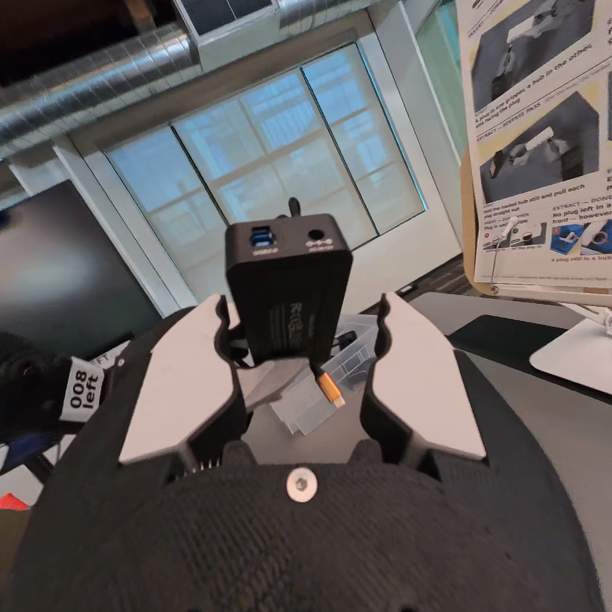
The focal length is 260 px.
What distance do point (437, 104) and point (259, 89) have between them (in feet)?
6.127

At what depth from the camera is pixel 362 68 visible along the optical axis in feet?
9.586

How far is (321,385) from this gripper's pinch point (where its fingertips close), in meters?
0.069

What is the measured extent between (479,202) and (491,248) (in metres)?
0.070

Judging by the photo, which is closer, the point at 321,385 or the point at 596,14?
the point at 321,385

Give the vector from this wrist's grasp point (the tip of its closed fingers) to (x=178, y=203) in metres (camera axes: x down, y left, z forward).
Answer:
(-1.084, 1.358, 2.581)

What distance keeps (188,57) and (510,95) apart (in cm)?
256.9

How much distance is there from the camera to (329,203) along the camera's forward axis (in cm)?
303.8

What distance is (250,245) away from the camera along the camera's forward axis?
0.098 metres

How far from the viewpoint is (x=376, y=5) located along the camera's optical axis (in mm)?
2658

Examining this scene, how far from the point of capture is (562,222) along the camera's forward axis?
27.5cm

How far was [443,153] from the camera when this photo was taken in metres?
2.872

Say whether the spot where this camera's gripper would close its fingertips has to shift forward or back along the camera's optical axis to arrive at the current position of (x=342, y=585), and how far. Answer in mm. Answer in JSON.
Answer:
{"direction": "back", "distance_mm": 106}

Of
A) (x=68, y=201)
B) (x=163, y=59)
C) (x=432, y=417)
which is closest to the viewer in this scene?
(x=432, y=417)

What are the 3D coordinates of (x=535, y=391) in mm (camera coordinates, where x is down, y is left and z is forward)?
(115, -308, 345)

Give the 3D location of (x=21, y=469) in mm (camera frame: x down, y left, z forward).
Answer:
(1254, 2173, 1963)

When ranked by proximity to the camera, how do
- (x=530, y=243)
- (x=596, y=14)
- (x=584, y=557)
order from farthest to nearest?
(x=530, y=243)
(x=596, y=14)
(x=584, y=557)

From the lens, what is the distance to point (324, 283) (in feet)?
0.364

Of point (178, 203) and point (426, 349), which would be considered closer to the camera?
point (426, 349)

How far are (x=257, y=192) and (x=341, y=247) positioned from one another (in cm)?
309.4

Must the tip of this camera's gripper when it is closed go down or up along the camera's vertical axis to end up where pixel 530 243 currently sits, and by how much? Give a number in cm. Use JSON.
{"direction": "up", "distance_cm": 6.8}

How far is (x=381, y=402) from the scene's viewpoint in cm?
7.0

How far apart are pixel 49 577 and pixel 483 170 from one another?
0.480 meters

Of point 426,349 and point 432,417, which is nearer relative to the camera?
point 432,417

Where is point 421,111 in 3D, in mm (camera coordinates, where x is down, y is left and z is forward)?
(-2153, -1276, 2836)

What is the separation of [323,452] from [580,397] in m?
0.353

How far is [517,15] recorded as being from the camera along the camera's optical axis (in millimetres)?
274
